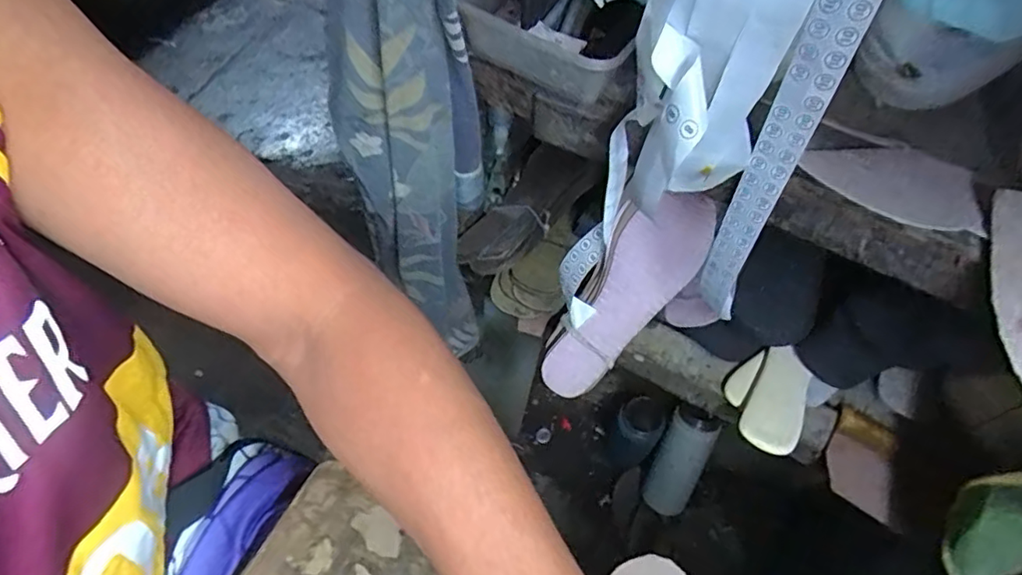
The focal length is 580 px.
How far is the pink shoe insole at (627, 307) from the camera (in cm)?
56.3
